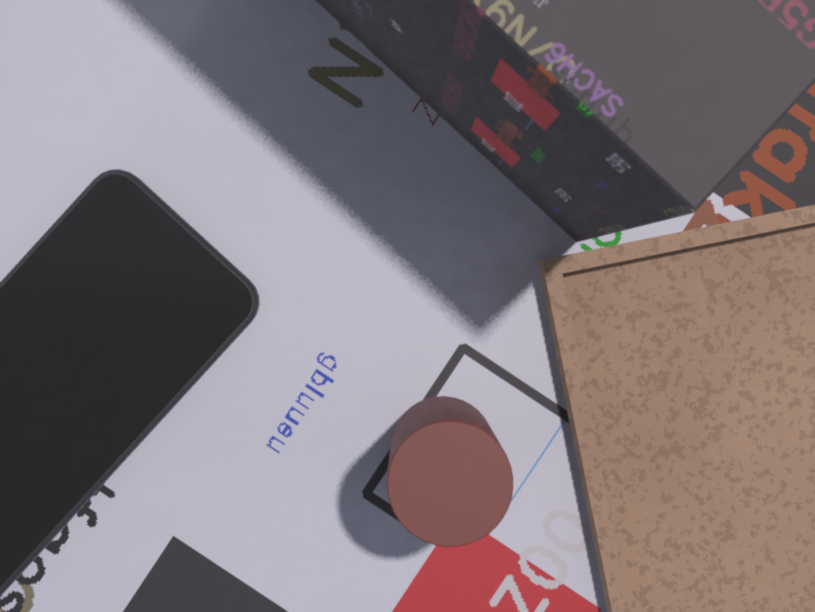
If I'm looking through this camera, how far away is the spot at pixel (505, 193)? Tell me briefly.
It's roughly 495 millimetres from the lens.

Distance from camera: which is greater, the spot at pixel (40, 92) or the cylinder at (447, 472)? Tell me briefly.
I think the spot at pixel (40, 92).

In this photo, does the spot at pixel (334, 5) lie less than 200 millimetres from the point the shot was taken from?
Nope.

